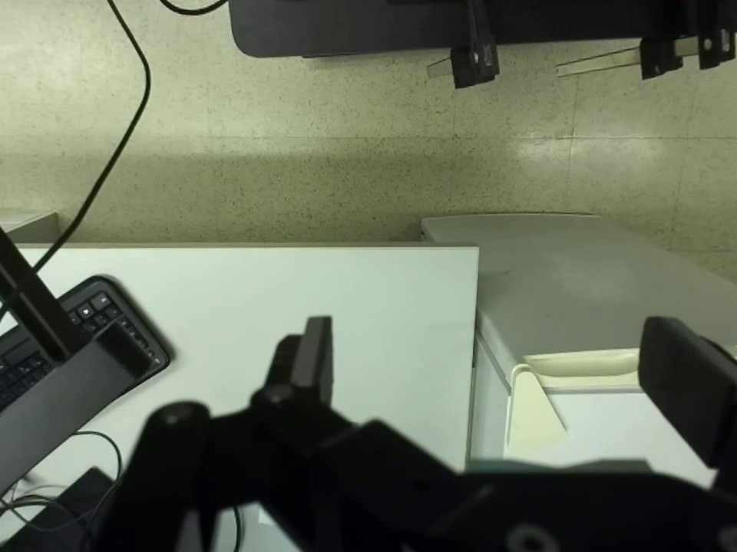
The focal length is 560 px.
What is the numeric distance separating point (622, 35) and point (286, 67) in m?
1.04

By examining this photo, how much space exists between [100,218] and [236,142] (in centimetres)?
42.6

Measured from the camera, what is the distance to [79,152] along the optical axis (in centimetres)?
147.7

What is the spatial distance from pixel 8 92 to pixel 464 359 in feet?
4.33

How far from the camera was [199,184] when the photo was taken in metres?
1.50

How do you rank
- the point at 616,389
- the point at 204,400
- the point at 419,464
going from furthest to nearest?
the point at 204,400 > the point at 616,389 > the point at 419,464

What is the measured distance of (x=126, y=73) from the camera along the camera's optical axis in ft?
4.65

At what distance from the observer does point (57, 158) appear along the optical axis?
148.0 cm

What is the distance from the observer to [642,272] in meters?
1.02

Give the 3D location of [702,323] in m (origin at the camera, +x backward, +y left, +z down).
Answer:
(-0.784, -0.471, 0.067)

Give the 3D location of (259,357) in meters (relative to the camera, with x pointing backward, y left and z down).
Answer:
(-0.871, 0.167, 0.126)

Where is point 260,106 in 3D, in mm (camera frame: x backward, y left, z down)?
(-1443, 274, -433)

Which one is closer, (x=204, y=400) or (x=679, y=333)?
(x=679, y=333)

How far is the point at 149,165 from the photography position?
1484 mm

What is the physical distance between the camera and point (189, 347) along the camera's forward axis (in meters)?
0.87

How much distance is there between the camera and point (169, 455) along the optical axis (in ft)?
0.32

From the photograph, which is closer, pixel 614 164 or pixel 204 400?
pixel 204 400

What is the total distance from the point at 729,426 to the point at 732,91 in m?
1.65

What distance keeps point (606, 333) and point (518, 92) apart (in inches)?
34.45

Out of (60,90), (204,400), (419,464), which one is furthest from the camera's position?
(60,90)

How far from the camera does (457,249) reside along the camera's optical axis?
2.688 ft

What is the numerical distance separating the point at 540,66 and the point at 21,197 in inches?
54.83
